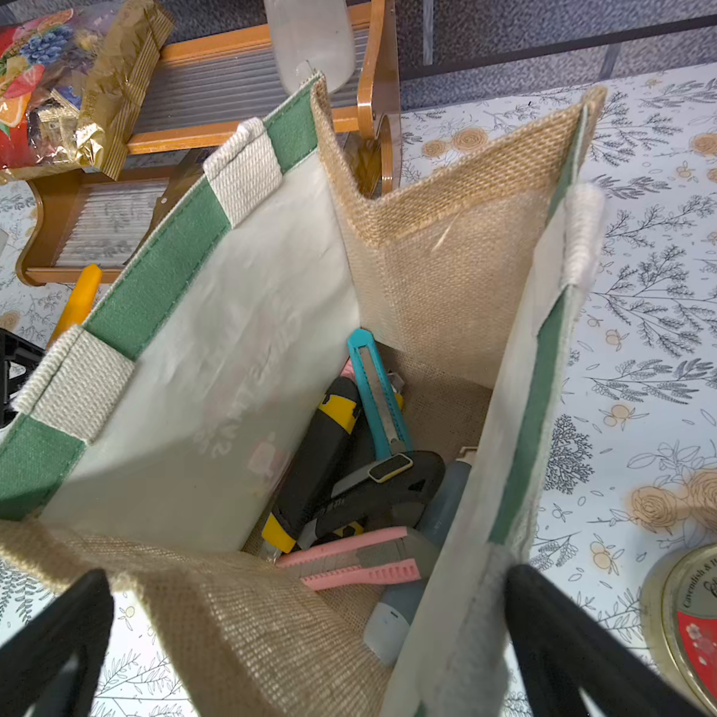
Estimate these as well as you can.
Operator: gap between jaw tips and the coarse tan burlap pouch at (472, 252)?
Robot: 6.9 inches
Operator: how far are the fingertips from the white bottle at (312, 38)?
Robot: 13.7 inches
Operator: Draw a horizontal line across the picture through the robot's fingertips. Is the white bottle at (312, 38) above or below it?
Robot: above
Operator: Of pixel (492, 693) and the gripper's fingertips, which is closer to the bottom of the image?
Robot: pixel (492, 693)
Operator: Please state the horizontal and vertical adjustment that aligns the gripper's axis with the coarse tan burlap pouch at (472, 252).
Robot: 3.3 inches to the right, 1.7 inches up
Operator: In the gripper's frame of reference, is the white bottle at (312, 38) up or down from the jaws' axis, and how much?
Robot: 6.2 inches up
